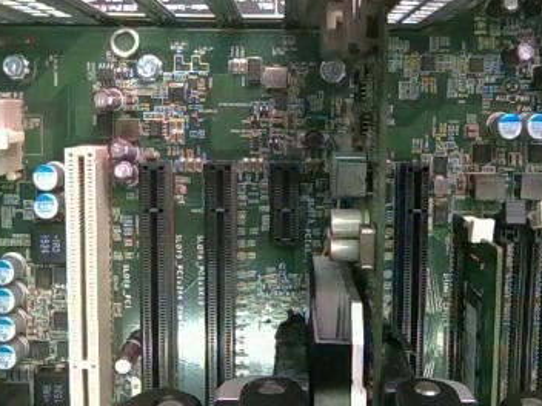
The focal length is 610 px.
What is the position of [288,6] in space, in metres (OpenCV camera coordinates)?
(0.005, -0.053, 0.160)

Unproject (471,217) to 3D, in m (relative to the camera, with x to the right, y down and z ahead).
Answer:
(0.063, 0.005, 0.187)

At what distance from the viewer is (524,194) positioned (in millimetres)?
191

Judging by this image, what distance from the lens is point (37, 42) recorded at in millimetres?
192

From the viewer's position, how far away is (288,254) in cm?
20.0

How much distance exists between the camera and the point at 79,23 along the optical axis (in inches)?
7.49

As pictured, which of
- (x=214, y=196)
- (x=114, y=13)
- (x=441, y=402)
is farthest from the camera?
(x=214, y=196)

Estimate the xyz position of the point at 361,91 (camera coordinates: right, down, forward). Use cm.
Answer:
(2.8, -3.5, 18.6)

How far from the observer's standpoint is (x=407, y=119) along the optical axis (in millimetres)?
193

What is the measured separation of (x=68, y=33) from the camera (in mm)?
191

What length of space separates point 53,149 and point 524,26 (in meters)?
0.156

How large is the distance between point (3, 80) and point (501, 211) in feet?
0.528

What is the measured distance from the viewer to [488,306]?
0.179 meters

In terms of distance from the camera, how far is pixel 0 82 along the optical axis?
0.638 ft

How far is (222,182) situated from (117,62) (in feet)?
0.166

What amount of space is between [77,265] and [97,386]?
39 millimetres

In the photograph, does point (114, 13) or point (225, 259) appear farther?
point (225, 259)

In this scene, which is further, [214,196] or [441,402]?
[214,196]

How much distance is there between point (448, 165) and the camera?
0.195m

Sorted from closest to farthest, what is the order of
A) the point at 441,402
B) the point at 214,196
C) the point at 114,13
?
1. the point at 441,402
2. the point at 114,13
3. the point at 214,196

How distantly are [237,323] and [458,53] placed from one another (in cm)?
11.4

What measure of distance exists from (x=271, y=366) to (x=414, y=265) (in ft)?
0.190

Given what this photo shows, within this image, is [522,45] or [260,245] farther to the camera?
[260,245]
